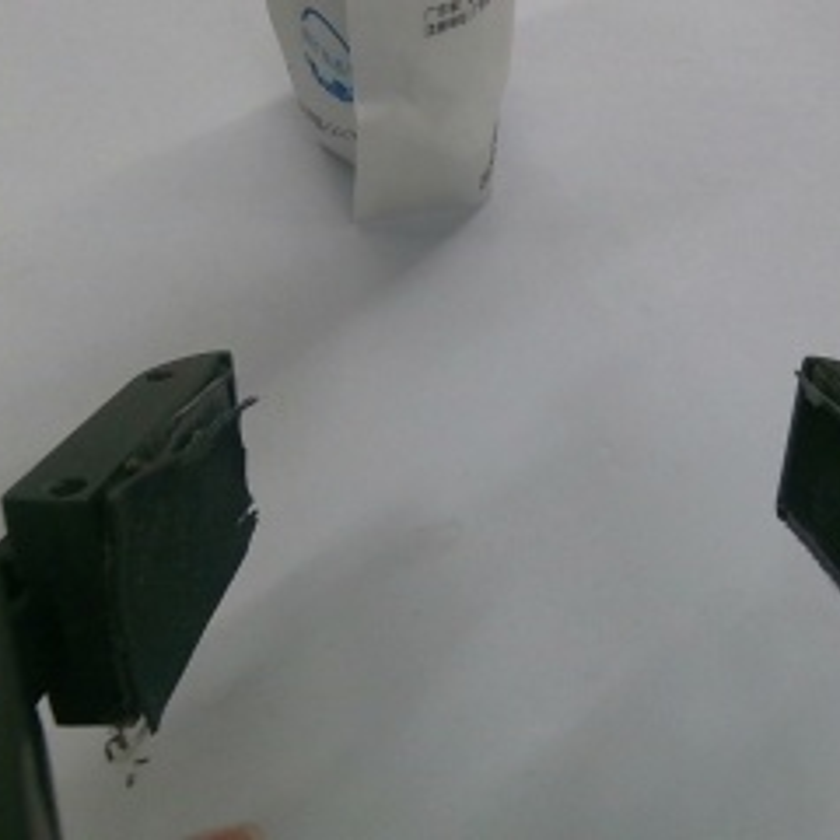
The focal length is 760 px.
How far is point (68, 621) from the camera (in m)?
0.07
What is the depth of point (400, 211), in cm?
17.4
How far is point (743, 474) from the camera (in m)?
0.15
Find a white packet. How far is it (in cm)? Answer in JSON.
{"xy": [400, 61], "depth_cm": 13.6}
